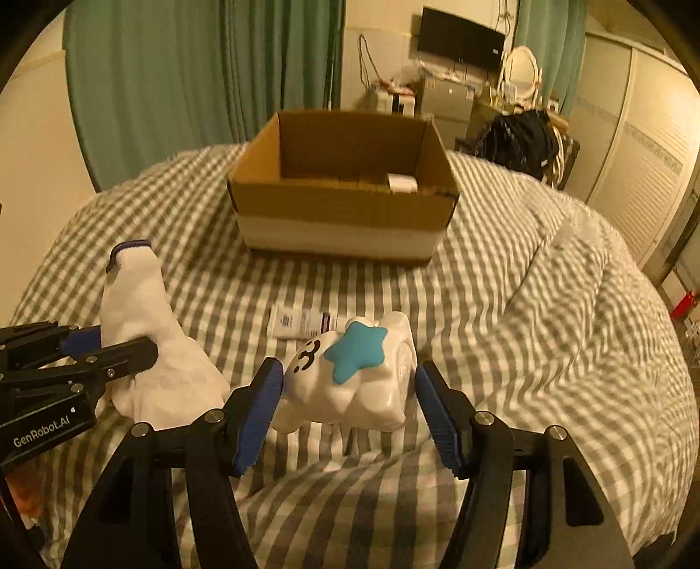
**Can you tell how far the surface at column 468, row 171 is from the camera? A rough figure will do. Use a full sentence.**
Along the camera's viewing axis, the surface at column 468, row 171 is 17 inches out.

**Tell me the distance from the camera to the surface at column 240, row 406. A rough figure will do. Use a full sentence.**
Relative to the camera, the surface at column 240, row 406 sits at a depth of 3 inches.

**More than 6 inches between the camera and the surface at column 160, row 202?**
yes

